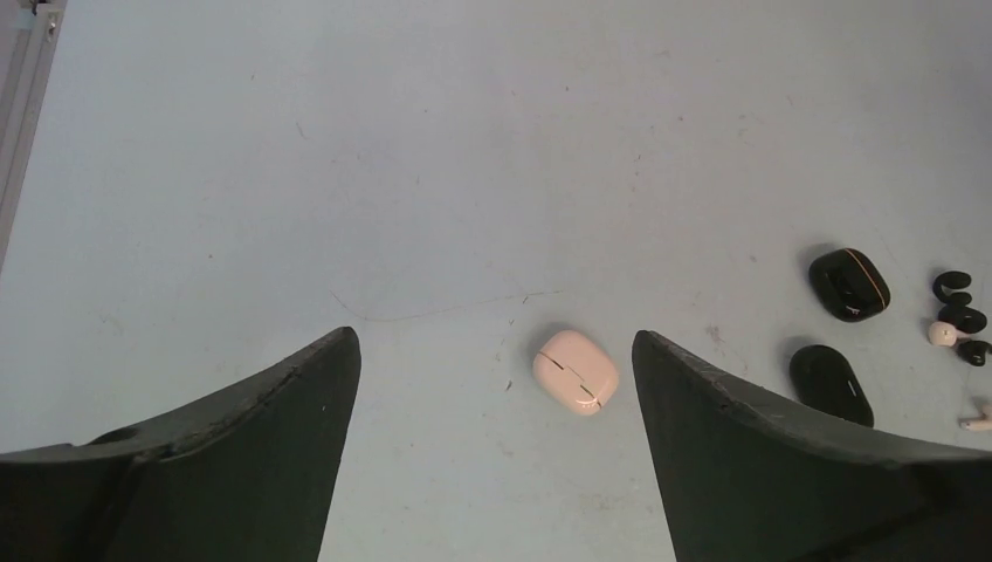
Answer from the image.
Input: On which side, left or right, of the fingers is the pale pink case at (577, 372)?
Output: Right.
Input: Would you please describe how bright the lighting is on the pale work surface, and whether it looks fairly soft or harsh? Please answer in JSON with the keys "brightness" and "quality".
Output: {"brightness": "moderate", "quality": "fairly soft"}
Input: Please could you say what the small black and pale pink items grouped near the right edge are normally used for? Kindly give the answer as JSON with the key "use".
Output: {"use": "listening to audio by wearing them in or on the ears"}
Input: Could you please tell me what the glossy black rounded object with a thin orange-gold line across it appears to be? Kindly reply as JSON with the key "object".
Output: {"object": "earbud charging case"}
